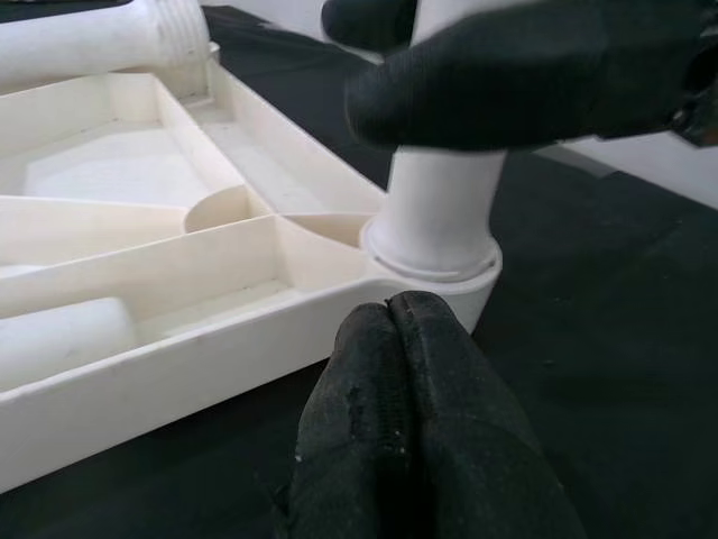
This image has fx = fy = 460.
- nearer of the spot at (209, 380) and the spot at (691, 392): the spot at (209, 380)
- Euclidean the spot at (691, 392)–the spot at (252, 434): 175 millimeters
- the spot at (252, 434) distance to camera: 161 millimeters
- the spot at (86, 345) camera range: 152 millimeters
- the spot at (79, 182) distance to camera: 271 millimeters
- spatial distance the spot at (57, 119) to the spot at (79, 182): 78 millimeters
